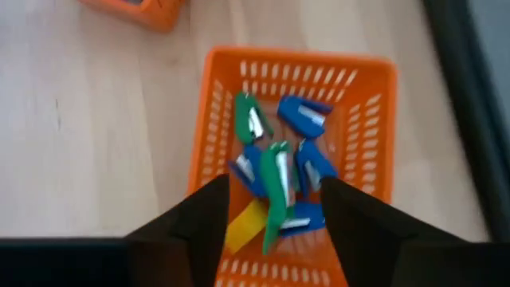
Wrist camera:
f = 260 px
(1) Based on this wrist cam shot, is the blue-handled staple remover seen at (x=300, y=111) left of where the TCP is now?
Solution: No
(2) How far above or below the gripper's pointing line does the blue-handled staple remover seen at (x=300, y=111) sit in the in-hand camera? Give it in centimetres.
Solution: 1.2 centimetres up
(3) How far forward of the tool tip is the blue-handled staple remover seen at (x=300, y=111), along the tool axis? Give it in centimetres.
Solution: 8.7 centimetres
